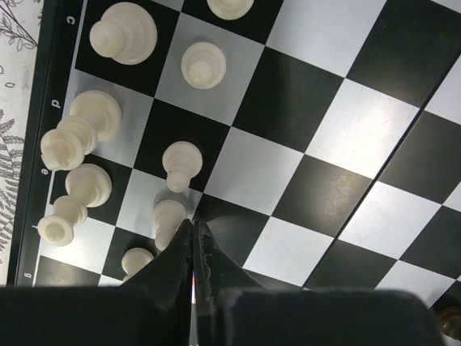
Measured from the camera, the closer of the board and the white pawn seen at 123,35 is the white pawn.
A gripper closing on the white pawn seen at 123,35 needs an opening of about 2 centimetres.
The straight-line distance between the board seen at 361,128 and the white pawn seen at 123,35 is 9 centimetres.
